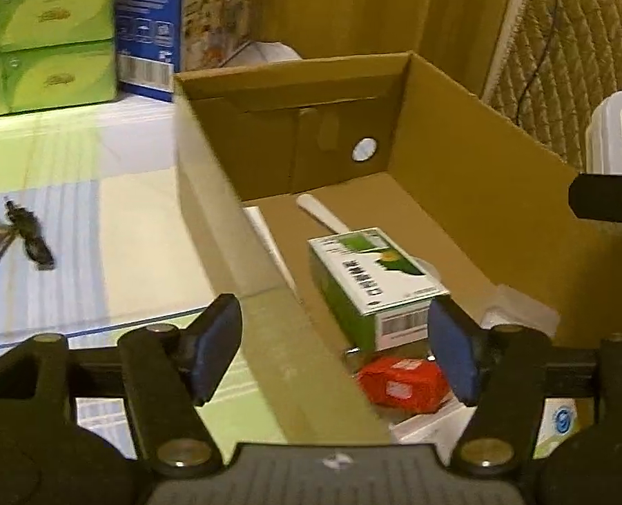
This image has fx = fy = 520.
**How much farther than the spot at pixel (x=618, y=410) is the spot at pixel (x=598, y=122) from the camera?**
around 5.0 inches

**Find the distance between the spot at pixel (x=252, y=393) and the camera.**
around 12.6 inches

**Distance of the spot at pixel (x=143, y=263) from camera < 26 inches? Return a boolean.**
true

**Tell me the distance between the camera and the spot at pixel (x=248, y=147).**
around 16.2 inches

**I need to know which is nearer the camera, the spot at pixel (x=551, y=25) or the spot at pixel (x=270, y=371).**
the spot at pixel (x=270, y=371)

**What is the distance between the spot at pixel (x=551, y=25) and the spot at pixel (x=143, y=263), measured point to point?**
around 28.8 inches

